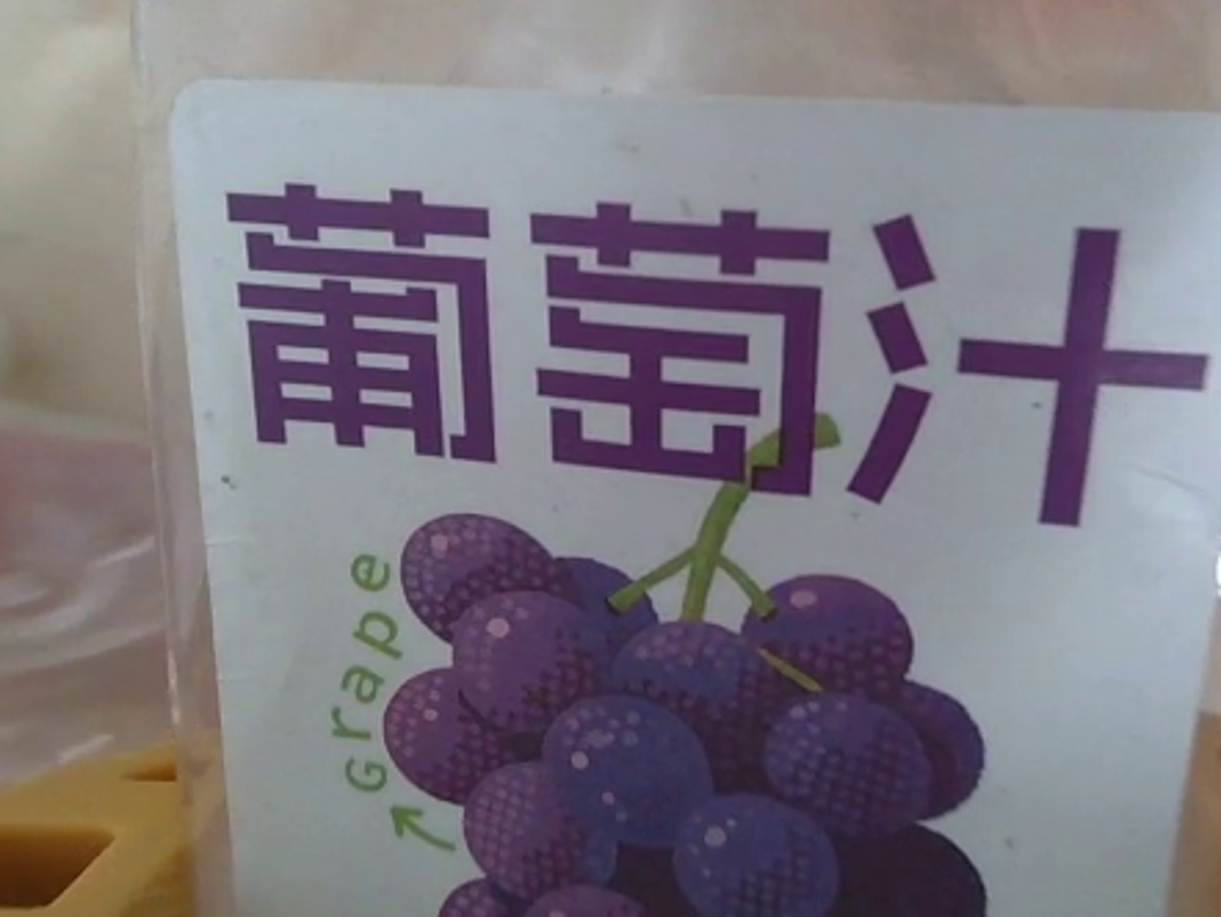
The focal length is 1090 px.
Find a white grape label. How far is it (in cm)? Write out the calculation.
Position in the image: (714, 484)
Opposite edges: (208, 563), (1214, 563)
Span in pixels = 1214 - 208 = 1006 px
Physical span ≈ 5.4 cm
Distance from the camera = focal length · physical span / span in pixels = 1090 · 5.4 / 1006 = 5.9 cm
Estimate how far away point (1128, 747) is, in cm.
5.5
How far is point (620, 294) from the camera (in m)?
0.056
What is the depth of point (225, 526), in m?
0.061
